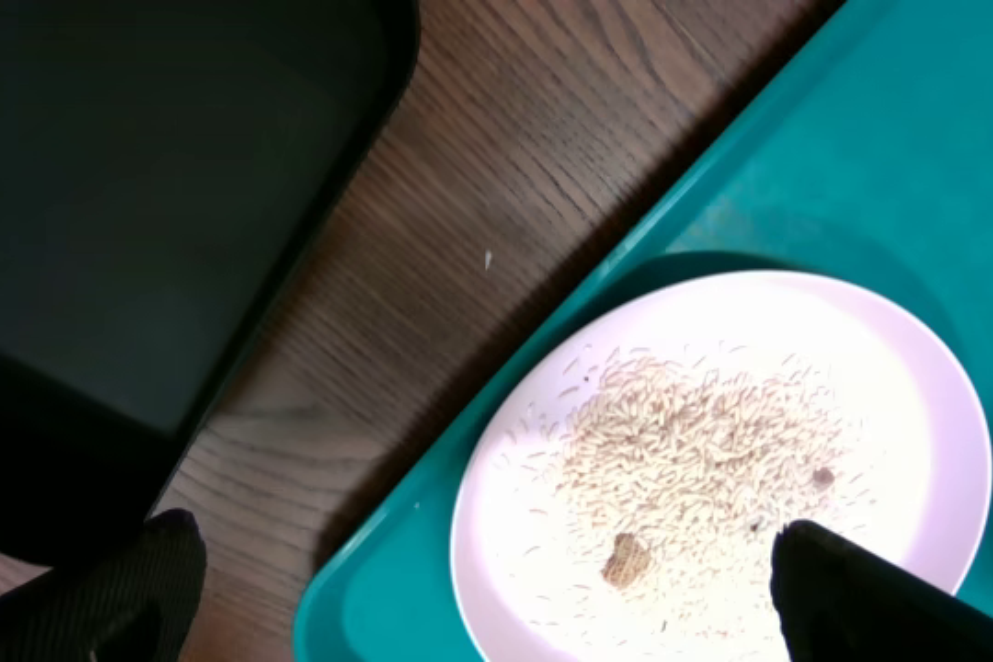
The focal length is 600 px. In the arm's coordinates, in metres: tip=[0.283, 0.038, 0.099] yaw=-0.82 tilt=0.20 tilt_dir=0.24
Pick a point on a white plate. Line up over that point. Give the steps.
White plate: at (773, 311)
Where the gripper would land: (456, 343)
Gap right in the picture: about 0.101 m
Gap up in the picture: about 0.012 m
Picture right, in the arm's axes = (cos(yaw), sin(yaw)) = (cos(-0.82), sin(-0.82)) = (0.682, -0.731)
Picture up, in the arm's axes = (-sin(yaw), cos(yaw)) = (0.731, 0.682)
Move = gap right * picture right + gap up * picture up = 0.101 * (0.682, -0.731) + 0.012 * (0.731, 0.682) = (0.078, -0.066) m
Target = tip + move = (0.283, 0.038) + (0.078, -0.066) = (0.361, -0.028) m
Length of the move = sqrt(0.078^2 + (-0.066)^2) = 0.102 m
Lined up before moving (within 0.02 m)? 0.102 >= 0.02, so no
